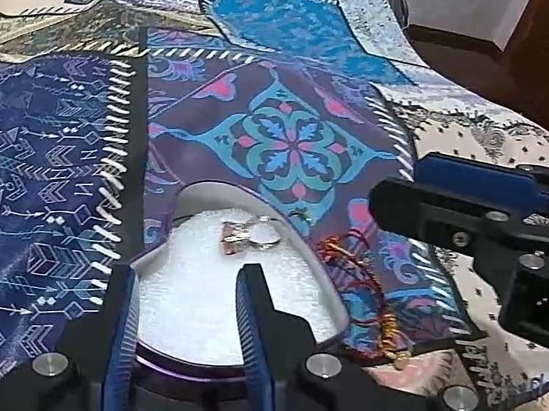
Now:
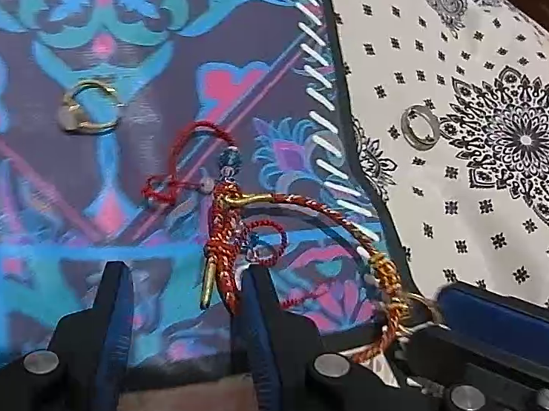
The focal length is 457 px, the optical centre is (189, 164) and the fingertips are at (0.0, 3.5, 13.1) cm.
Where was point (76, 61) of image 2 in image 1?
[284, 198]
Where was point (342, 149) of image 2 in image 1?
[426, 247]
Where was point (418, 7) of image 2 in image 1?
[470, 146]
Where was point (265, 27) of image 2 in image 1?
[382, 174]
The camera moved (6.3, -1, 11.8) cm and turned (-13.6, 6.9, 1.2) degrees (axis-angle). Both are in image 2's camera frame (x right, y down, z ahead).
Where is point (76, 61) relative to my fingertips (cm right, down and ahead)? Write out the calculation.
Match in image 1: (284, 198)
Lens distortion: small
Corrected for the turn = (284, 198) rotated by (13.6, -6.9, -1.2) degrees = (228, 88)
Disparity in x = 228 − 76 = 152 px
Pixels from centre = 228 − 189 = 39 px
Depth = (focal length × move right − pixels from centre × move ahead) ÷ disparity = (457 × 6.3 − 39 × 11.8) ÷ 152 = (2879.1 − 460.2) ÷ 152 = 2418.9 ÷ 152 = 15.9 cm
Right of the camera ≈ -4.1 cm
Down from the camera ≈ -3.8 cm
From the fingertips = (right, down, depth) − fingertips = (-4.1, -3.8, 15.9) − (0.0, 3.5, 13.1) = (-4.1, -7.3, 2.8) cm
If I closed now, would that point be between the fingertips? no
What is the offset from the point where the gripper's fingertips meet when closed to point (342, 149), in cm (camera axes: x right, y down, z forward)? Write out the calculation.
Match in image 1: (426, 247)
Lens distortion: too large to triangulate
Depth ≈ 18.1 cm
Right of the camera ≈ 6.3 cm
Down from the camera ≈ -0.6 cm
From the fingertips = (right, down, depth) − fingertips = (6.3, -0.6, 18.1) − (0.0, 3.5, 13.1) = (6.3, -4.1, 5.0) cm
If I closed now, would that point be between the fingertips? no
